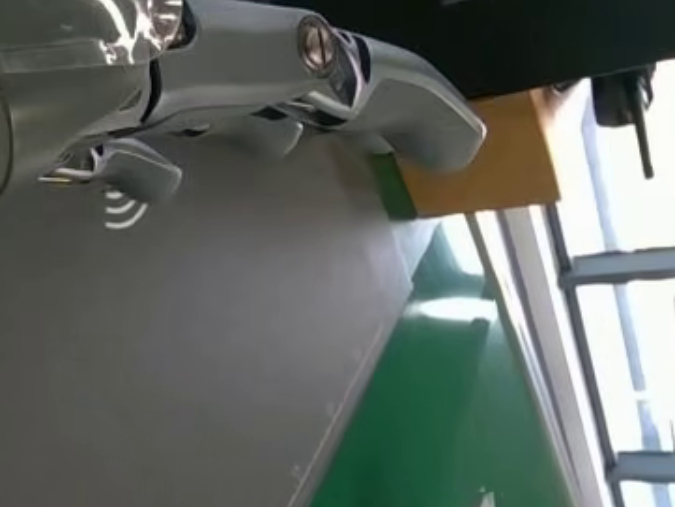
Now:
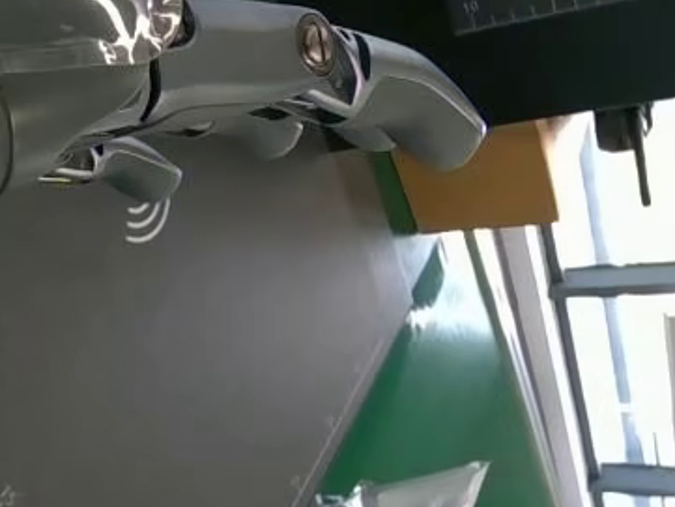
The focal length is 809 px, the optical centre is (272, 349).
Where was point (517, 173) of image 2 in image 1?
[515, 153]
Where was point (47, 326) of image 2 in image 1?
[23, 316]
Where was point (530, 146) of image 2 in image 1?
[527, 124]
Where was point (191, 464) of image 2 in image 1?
[183, 457]
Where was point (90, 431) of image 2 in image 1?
[73, 424]
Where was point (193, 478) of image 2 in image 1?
[186, 471]
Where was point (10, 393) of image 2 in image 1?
out of view
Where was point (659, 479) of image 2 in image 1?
out of view
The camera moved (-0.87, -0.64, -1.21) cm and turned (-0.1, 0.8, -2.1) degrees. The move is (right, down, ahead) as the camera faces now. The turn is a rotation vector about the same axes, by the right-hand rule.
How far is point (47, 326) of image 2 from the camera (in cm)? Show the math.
Match in image 1: (23, 316)
Lens distortion: small
Without the rotation = (23, 316) rotated by (0.1, -0.8, 2.1) degrees = (12, 305)
Shift in x = 12 - 47 = -35 px
Pixels from centre = 12 - 272 = -260 px
Depth = (focal length × move right - pixels from centre × move ahead) / shift = (809 × (-0.87) - (-260) × (-1.21)) / (-35) = (-703.83 - 314.6) / (-35) = -1018.43 / (-35) = 29.1 cm
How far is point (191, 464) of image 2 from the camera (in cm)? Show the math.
Match in image 1: (183, 457)
Lens distortion: small
Without the rotation = (183, 457) rotated by (0.1, -0.8, 2.1) degrees = (168, 452)
Shift in x = 168 - 191 = -23 px
Pixels from centre = 168 - 272 = -104 px
Depth = (focal length × move right - pixels from centre × move ahead) / shift = (809 × (-0.87) - (-104) × (-1.21)) / (-23) = (-703.83 - 125.84) / (-23) = -829.67 / (-23) = 36.1 cm
